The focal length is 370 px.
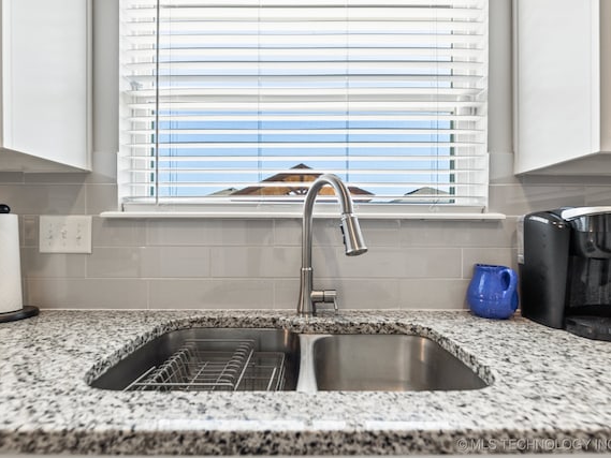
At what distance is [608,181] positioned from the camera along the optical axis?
1.16 metres

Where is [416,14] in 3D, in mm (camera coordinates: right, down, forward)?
(363, -705, 1216)

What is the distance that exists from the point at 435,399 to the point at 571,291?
0.61m

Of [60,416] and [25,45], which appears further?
[25,45]

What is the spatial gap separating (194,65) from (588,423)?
51.0 inches

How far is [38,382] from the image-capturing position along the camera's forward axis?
0.63m

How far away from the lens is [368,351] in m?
1.03

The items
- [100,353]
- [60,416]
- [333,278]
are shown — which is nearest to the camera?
[60,416]

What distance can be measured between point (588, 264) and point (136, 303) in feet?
4.17

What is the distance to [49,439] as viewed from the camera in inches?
19.4

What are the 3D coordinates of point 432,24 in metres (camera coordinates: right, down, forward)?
(0.42, -0.67, 1.22)

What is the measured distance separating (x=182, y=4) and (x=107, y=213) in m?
0.71

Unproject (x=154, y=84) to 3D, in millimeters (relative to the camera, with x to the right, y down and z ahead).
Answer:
(-501, -480, 1233)

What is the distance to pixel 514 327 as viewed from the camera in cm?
96

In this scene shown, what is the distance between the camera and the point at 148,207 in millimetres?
1223

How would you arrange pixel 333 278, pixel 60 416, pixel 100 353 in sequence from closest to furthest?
pixel 60 416 → pixel 100 353 → pixel 333 278

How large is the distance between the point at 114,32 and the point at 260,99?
505mm

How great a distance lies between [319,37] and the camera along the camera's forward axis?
121cm

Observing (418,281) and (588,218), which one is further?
(418,281)

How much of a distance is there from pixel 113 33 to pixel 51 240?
0.69 meters

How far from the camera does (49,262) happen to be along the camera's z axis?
1172 mm

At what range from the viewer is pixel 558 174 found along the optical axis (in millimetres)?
1146
